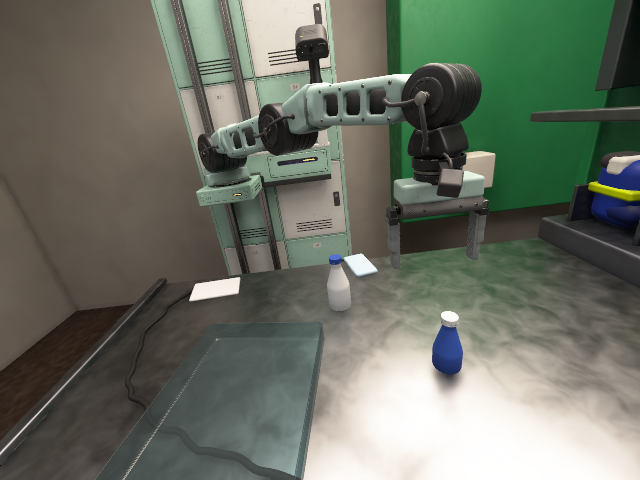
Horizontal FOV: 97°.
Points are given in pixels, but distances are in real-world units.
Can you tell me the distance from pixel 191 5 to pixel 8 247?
224.5cm

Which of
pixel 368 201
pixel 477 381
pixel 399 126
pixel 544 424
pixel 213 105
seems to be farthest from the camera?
pixel 368 201

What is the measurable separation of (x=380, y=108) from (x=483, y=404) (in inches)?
18.85

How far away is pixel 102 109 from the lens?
184.4cm

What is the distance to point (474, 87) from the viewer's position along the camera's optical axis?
1.095 feet

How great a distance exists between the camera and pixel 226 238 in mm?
1176

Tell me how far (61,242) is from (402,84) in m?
2.812

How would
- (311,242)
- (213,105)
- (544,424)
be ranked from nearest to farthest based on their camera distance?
1. (544,424)
2. (213,105)
3. (311,242)

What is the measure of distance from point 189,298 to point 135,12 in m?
1.852

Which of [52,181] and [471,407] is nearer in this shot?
[471,407]

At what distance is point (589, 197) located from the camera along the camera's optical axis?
0.821 meters

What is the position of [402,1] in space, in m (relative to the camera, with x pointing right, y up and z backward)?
(0.383, 1.109, -1.306)

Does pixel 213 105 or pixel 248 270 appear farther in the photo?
pixel 248 270

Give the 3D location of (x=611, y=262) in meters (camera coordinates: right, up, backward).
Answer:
(0.724, -0.056, -0.698)

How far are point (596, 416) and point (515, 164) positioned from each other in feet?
5.122

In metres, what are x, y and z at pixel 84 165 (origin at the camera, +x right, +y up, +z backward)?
(-1.656, 0.524, -1.976)

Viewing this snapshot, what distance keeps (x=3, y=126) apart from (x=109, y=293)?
1.349 m

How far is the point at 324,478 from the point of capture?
0.376 metres

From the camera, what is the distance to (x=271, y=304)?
30.08 inches

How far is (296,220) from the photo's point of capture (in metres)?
1.154

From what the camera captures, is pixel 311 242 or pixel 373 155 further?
pixel 373 155

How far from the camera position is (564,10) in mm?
1336

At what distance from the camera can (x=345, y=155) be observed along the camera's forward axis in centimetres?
199.8
